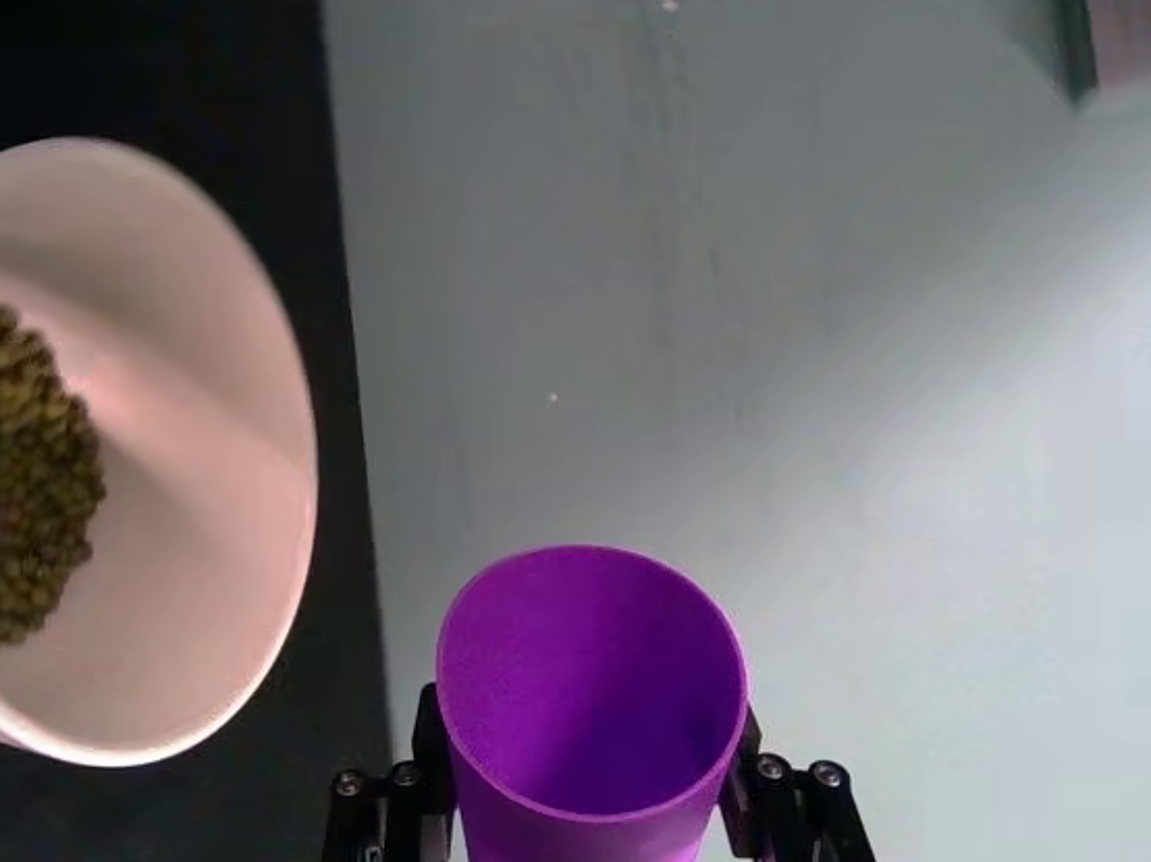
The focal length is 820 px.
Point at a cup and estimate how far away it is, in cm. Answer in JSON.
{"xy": [154, 304], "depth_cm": 22.1}
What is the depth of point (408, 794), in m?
0.133
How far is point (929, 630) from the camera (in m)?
0.650
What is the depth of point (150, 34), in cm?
31.6
